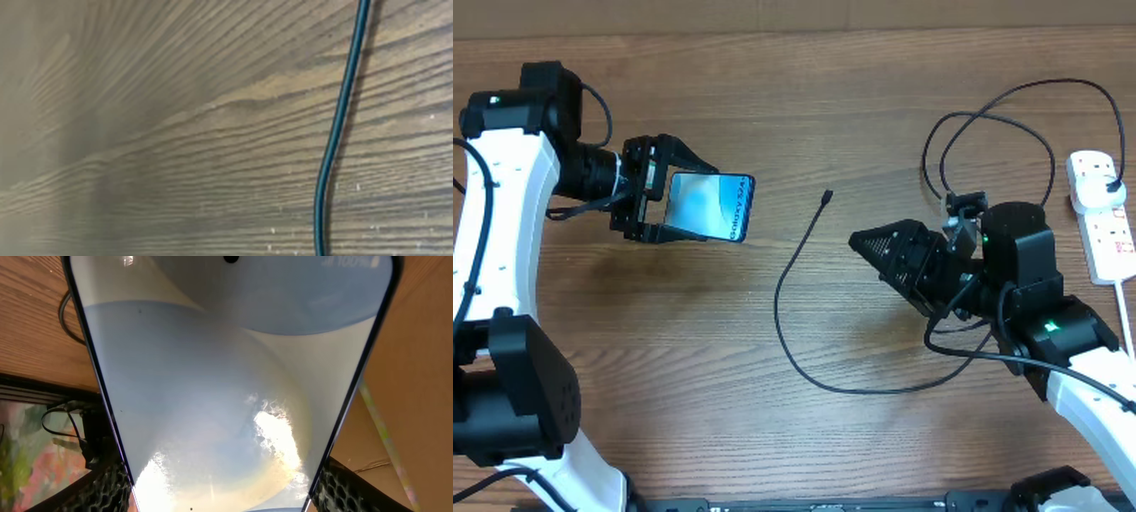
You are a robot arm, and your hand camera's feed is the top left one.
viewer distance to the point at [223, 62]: 35.4 centimeters
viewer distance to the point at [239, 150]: 34.6 centimeters
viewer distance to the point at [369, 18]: 27.3 centimeters
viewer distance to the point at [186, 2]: 38.4 centimeters
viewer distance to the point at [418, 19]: 25.5 centimeters
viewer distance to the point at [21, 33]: 64.9 centimeters
